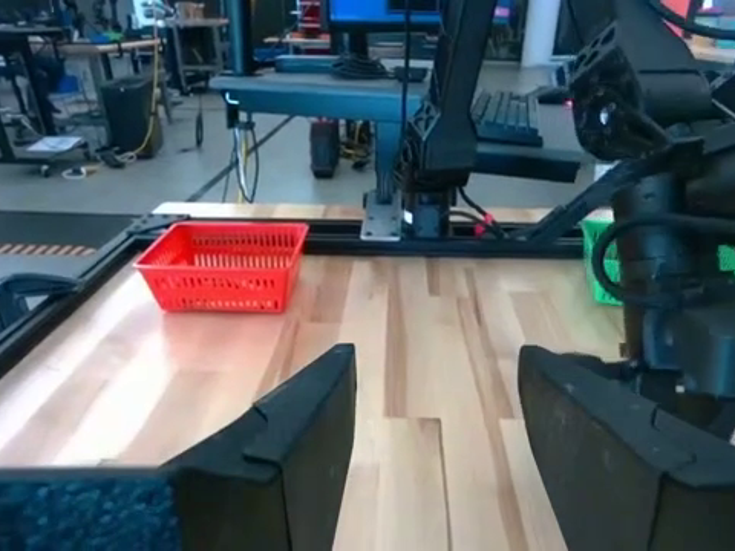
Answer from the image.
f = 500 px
**Which is nearer to us in this shot, the spot at (x=728, y=173) or the spot at (x=692, y=110)?**
spot at (x=728, y=173)

**Who's farther from the camera here, the spot at (x=29, y=225) or the spot at (x=601, y=487)?**
spot at (x=29, y=225)

**Roughly how far is the spot at (x=728, y=173) from the spot at (x=692, y=72) in the actual scene? [m] Round it. Just the number.**
0.09

**Who's closer to the camera, the spot at (x=492, y=375) or the spot at (x=415, y=135)?**
spot at (x=492, y=375)

**Where along the depth axis is the spot at (x=692, y=72), counting from the camera? [m] Round it. Just the number.**
0.30

**need distance the spot at (x=492, y=375) to the spot at (x=692, y=110)
[m] Round it. Just the number.**
0.24

